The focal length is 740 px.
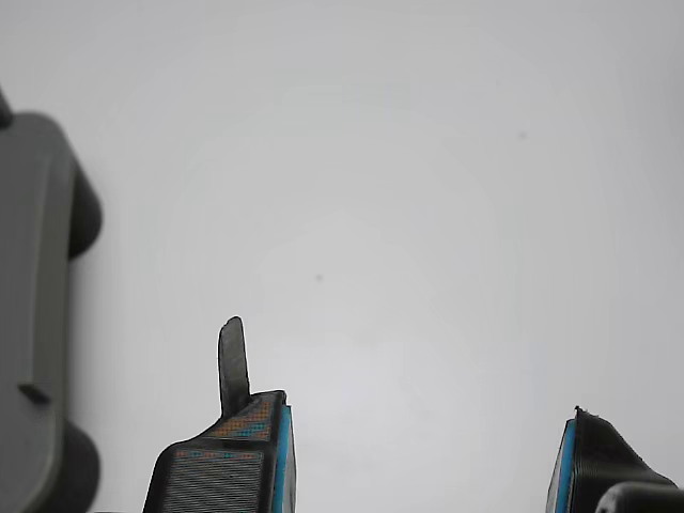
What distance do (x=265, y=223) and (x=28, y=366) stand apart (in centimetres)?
13.7

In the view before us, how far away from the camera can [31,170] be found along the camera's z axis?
273 millimetres

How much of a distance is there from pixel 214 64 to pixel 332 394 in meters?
0.190

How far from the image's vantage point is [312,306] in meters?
0.312

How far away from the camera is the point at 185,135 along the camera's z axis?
0.352m

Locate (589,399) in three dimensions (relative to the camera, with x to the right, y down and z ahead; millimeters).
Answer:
(98, 53, 291)

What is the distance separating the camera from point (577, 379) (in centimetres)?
29.5

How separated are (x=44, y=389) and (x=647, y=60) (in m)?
0.353

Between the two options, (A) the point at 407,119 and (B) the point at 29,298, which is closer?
(B) the point at 29,298

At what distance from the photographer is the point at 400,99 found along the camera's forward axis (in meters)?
0.360

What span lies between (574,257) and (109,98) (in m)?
0.250

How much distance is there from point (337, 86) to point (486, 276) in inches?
4.96

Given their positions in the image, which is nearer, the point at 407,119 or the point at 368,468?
the point at 368,468

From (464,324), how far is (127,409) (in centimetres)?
14.6

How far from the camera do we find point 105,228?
1.079 ft

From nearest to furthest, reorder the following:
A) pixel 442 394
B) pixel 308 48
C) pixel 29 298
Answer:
pixel 29 298 → pixel 442 394 → pixel 308 48

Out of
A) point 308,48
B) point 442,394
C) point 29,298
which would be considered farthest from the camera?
point 308,48

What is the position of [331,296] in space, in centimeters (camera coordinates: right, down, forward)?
(-0.9, 1.0, 31.3)

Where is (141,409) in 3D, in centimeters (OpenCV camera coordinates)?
(-8.8, 5.7, 29.1)

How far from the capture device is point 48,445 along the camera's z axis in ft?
0.748

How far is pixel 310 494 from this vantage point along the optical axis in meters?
0.276

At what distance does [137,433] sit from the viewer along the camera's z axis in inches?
11.28
